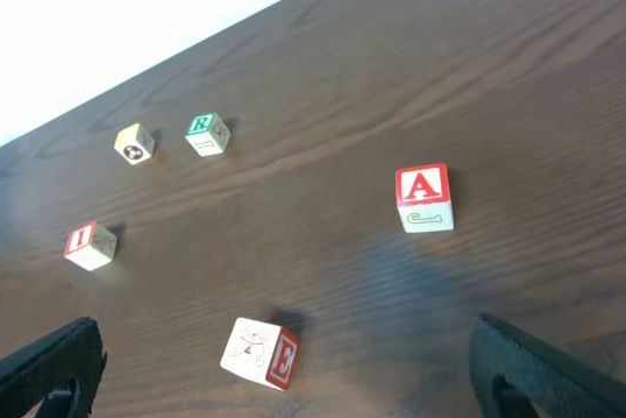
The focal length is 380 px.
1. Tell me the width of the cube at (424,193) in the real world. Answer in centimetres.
2.9 cm
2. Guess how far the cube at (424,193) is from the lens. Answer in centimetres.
22.2 cm
